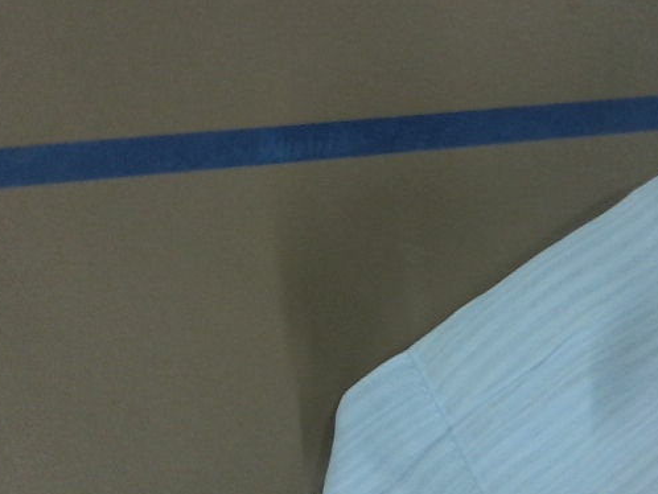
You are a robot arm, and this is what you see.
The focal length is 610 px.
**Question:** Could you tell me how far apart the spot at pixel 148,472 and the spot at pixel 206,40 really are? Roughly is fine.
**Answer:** 0.12 m.

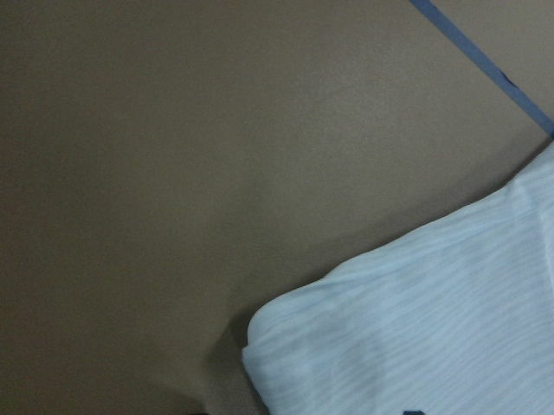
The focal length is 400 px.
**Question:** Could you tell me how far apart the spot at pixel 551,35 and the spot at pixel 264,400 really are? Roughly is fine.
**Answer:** 0.27 m.

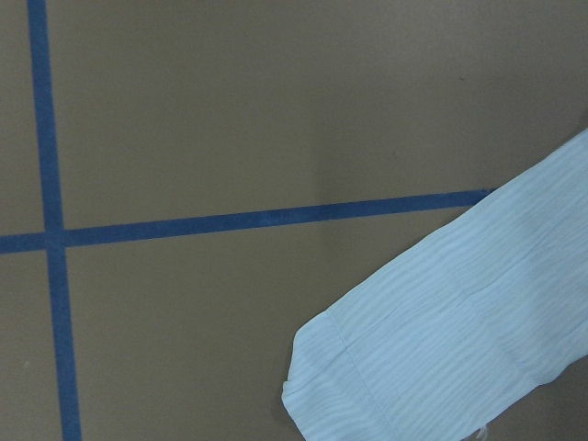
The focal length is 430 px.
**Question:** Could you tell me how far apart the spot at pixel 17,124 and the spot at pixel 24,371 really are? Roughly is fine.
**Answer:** 0.14 m.

